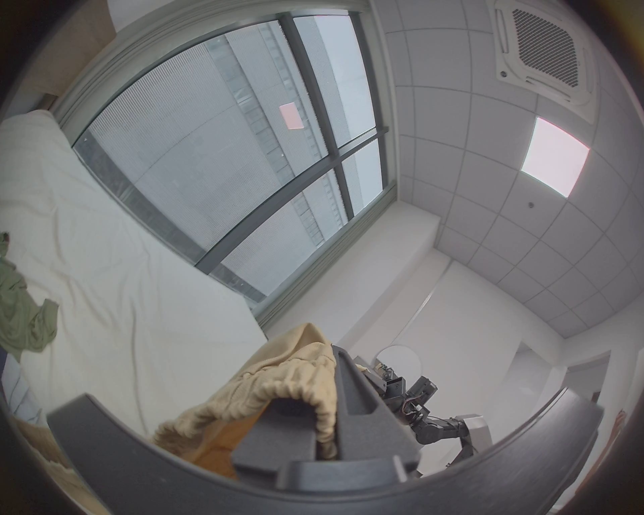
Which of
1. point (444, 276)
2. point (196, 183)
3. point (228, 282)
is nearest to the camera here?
point (196, 183)

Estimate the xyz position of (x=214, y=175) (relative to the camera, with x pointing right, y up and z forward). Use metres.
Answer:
(-0.816, 0.632, 1.118)

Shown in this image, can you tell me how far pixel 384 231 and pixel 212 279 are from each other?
219.4 centimetres

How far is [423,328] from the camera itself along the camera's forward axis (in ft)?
7.10

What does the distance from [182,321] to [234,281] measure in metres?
1.11

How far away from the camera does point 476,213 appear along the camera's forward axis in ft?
5.57

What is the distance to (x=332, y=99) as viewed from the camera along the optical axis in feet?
4.40

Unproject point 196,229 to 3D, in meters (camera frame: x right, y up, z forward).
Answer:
(-1.027, 0.236, 1.225)

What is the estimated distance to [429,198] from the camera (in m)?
2.15

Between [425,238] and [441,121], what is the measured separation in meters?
1.45

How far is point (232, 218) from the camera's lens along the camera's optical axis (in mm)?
1406

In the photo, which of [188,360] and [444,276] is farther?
[444,276]

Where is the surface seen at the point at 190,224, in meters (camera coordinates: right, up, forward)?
(-1.053, 0.264, 1.168)

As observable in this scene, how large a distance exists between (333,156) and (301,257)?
1.21 metres

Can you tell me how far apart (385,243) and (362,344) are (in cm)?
147.3

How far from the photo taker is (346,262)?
2.30 meters

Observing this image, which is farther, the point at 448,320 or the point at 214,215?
the point at 448,320

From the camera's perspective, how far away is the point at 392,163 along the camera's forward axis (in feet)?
7.19

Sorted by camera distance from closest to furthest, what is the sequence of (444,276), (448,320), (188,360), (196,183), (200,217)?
(188,360) < (196,183) < (200,217) < (448,320) < (444,276)

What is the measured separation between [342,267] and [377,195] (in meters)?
1.26

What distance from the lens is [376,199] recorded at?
237.2 centimetres

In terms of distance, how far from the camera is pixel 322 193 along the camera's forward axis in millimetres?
1871

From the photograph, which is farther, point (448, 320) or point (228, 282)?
point (448, 320)
